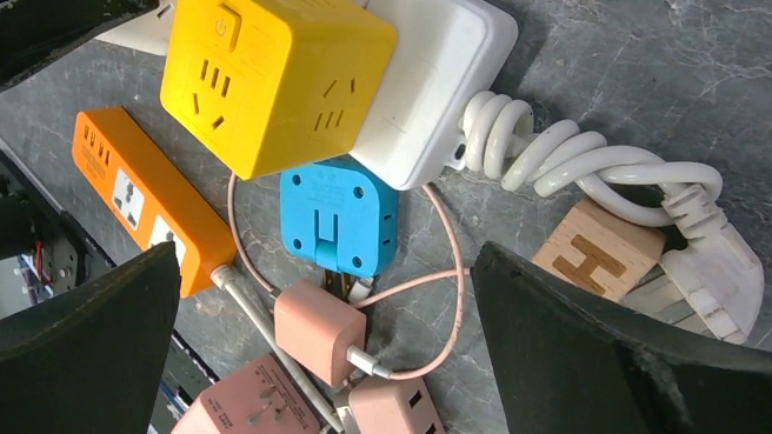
<question>Operator question: is the yellow cube adapter seen at [280, 51] on the right of the gripper?</question>
<answer>no</answer>
<question>From the jaws, how far left or right is the blue adapter seen at [335, 199]? Tell me briefly.</question>
<answer>Something like 0.4 cm right.</answer>
<question>Do we move right or left to line up with the orange power strip seen at [162, 211]? Tell me briefly.</question>
<answer>Hmm, left.</answer>
<question>What's the remaining forward stroke to the yellow cube adapter seen at [280, 51]? Tell me briefly.</question>
<answer>About 5.2 cm, forward only.</answer>
<question>The orange power strip seen at [162, 211] — depth? Tell me briefly.</question>
<answer>About 32.6 cm.</answer>
